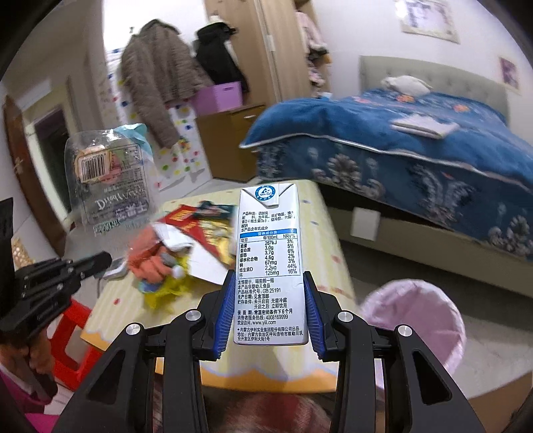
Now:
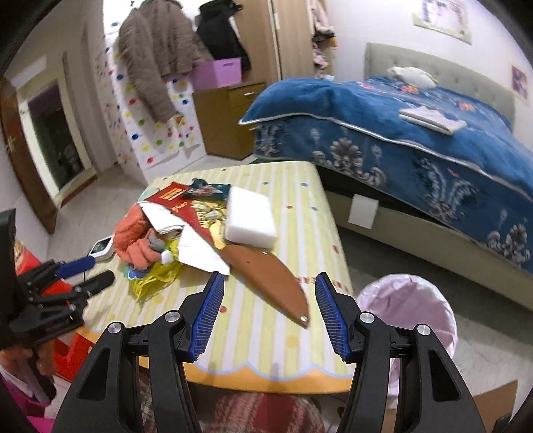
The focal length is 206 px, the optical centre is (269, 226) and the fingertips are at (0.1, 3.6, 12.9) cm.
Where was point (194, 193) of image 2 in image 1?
[202, 214]
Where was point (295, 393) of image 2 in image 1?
[299, 392]
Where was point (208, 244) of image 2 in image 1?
[216, 259]
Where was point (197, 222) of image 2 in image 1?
[205, 240]
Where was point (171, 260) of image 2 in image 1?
[183, 274]
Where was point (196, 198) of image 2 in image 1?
[204, 218]
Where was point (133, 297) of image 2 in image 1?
[147, 310]
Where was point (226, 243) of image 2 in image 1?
[232, 258]
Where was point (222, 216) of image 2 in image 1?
[228, 234]
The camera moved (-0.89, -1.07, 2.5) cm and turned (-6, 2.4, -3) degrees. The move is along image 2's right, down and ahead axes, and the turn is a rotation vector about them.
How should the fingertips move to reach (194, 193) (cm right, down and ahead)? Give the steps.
In image 1: (202, 214)
Lens distortion: small
Corrected for the turn = (202, 214) rotated by (6, -2.4, 3) degrees = (193, 188)
Disparity in y = 188 - 193 = -5 px, too small to triangulate
Depth by eye ≈ 31.1 cm
Right of the camera ≈ -11.9 cm
Down from the camera ≈ -5.3 cm
From the fingertips = (right, down, depth) - fingertips = (-11.9, -5.3, 31.1) - (0.1, 3.6, 12.9) = (-12.0, -8.9, 18.2) cm
Between the fingers? no
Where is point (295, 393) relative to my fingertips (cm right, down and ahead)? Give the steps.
In image 1: (299, 392)
Lens distortion: too large to triangulate
Depth by eye ≈ 15.5 cm
Right of the camera ≈ 2.6 cm
Down from the camera ≈ 16.7 cm
From the fingertips = (right, down, depth) - fingertips = (2.6, 16.7, 15.5) - (0.1, 3.6, 12.9) = (2.5, 13.1, 2.6) cm
Between the fingers? no
